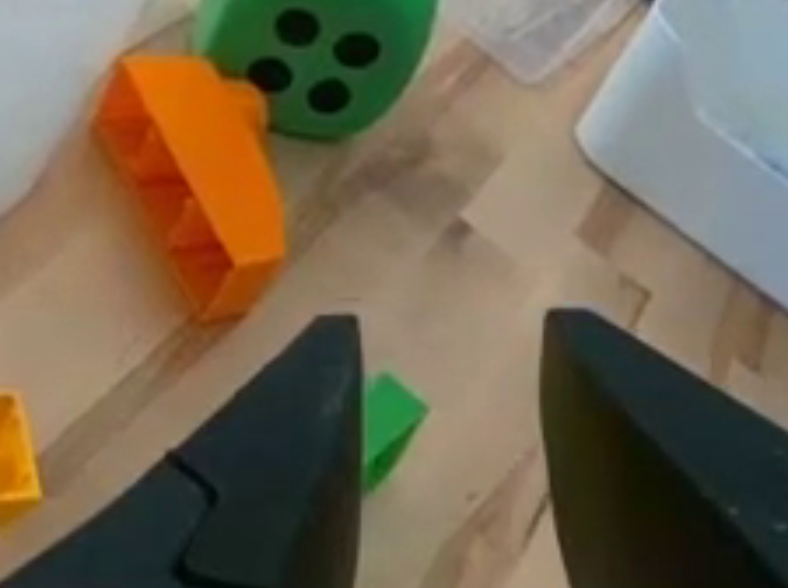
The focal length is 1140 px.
Which side edge of the image does the green die at (320, 1) fail to be nearer to than the orange block at (180, 113), left or right? Left.
With a dark bar growing down from the image's top, would the green die at (320, 1) stay uncovered longer than the orange block at (180, 113)? No.
Is the orange block at (180, 113) lost if only the right half of the frame is kept? Yes.
